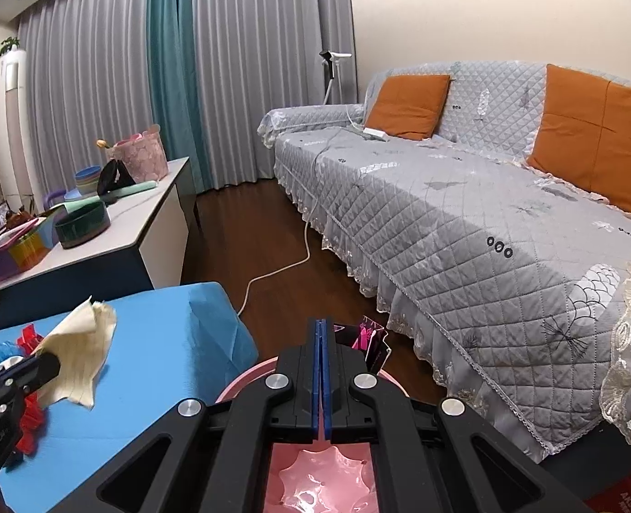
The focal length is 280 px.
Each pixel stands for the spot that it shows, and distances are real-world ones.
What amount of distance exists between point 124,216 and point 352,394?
0.705 metres

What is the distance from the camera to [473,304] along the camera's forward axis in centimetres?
39.7

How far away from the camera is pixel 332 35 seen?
186.7cm

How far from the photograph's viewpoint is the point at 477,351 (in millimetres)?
396

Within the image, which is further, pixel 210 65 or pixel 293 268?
pixel 210 65

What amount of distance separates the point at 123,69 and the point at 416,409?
253.0 centimetres

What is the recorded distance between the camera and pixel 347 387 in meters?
0.080

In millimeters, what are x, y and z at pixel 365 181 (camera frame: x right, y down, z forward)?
(122, -186, 671)

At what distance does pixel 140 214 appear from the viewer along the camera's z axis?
0.561 metres

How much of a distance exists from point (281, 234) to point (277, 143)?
0.611 metres

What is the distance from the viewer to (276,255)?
1193 millimetres

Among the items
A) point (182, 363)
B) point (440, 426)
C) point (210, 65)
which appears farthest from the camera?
point (210, 65)

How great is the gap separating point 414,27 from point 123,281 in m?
1.858

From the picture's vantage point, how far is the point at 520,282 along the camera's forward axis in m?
0.303

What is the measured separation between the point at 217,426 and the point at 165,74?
233.2cm

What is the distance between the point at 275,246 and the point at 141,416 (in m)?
1.051

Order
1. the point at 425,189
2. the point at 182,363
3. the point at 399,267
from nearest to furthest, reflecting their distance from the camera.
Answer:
the point at 182,363, the point at 425,189, the point at 399,267

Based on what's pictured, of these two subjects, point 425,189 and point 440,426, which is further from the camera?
point 425,189

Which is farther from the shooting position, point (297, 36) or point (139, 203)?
point (297, 36)

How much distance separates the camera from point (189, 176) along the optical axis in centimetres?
129.4

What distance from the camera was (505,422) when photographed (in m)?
0.334

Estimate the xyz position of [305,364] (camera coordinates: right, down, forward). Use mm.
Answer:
(-4, 37, 91)

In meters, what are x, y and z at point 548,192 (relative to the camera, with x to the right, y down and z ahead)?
(0.559, -0.156, 0.491)
